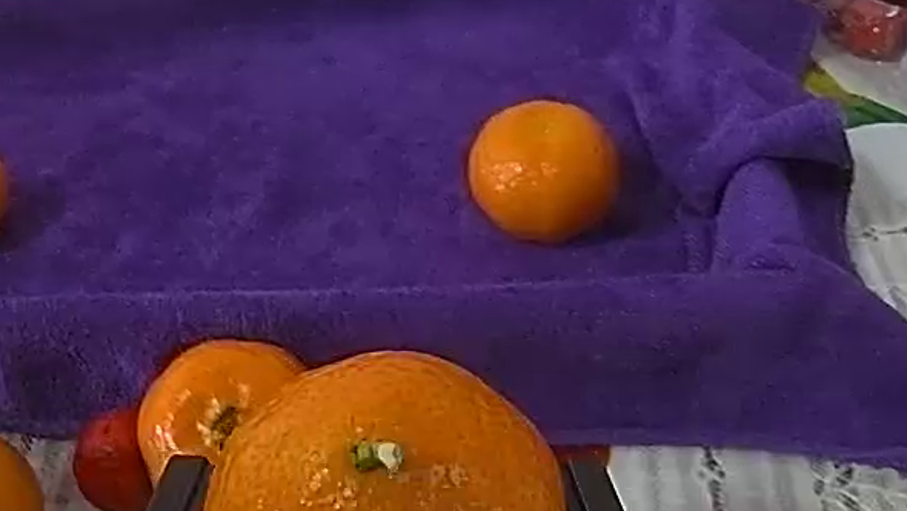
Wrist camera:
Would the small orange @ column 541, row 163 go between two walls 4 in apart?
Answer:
Yes.
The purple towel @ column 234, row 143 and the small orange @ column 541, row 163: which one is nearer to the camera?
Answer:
The small orange.
